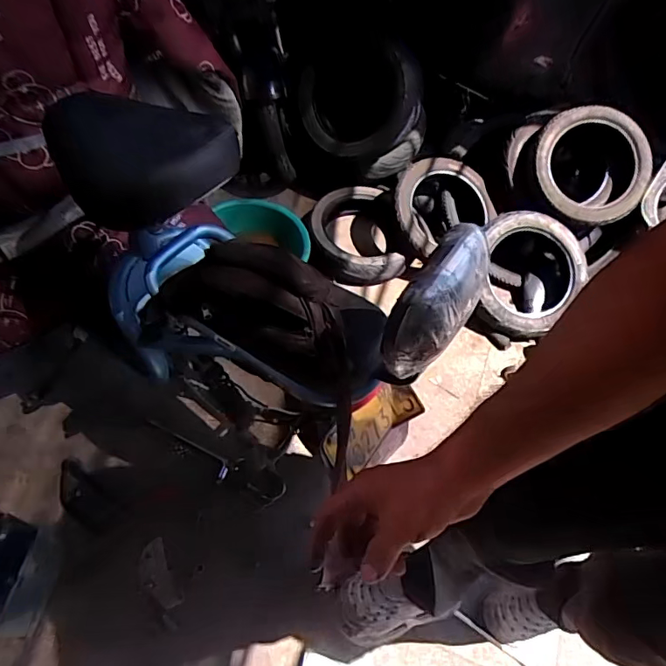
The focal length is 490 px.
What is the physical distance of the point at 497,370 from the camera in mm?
1401

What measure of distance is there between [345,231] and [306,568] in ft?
3.363

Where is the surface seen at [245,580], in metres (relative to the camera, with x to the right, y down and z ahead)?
(-0.190, 0.535, 1.053)

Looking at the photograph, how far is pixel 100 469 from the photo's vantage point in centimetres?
114.8

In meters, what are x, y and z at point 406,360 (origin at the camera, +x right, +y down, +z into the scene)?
(0.072, 0.027, 0.473)

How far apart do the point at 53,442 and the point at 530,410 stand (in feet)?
3.824

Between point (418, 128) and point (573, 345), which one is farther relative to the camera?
point (418, 128)

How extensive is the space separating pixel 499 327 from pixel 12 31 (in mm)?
1253

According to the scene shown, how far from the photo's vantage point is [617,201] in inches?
57.36

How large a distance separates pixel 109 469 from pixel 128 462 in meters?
0.043

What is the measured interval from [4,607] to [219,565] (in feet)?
1.276

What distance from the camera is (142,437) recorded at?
1.184 m

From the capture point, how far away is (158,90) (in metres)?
1.013

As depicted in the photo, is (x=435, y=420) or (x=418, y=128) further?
(x=418, y=128)

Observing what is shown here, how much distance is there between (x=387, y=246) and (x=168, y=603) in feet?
3.875

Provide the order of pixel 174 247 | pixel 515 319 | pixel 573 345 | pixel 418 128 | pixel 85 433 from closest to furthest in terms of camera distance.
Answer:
pixel 573 345 → pixel 174 247 → pixel 85 433 → pixel 515 319 → pixel 418 128

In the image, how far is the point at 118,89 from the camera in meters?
0.908

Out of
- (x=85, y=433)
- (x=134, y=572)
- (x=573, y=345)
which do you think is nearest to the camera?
(x=573, y=345)

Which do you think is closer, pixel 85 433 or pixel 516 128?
pixel 85 433

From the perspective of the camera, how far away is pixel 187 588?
1.026 metres

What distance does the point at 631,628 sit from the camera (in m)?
0.581

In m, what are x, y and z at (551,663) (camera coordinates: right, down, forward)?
(0.458, 0.693, 1.021)

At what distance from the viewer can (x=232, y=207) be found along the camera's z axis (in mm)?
1457
